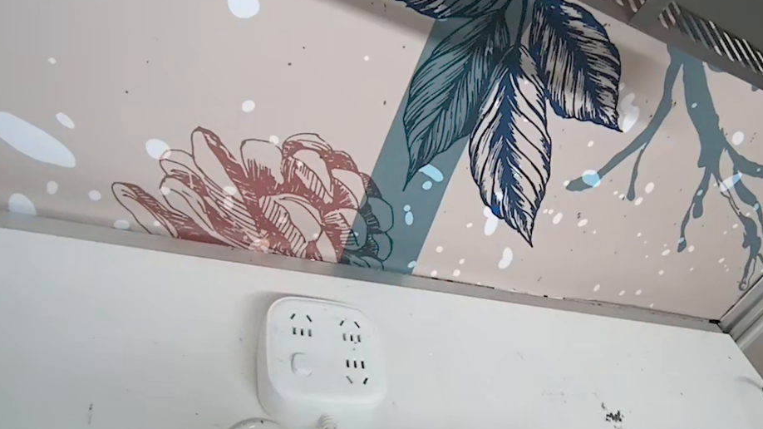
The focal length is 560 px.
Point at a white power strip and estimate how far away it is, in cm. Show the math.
Position in the image: (321, 353)
Edge pixels: (257, 364), (383, 359)
Size in pixels = √((383 − 257)² + (364 − 359)²) = 126 px
True size ≈ 9.9 cm
Depth = focal length × true size ÷ size in pixels = 560 × 9.9 ÷ 126 = 44.0 cm
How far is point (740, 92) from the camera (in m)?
0.63
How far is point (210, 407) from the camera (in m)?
0.40
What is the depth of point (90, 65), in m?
0.43
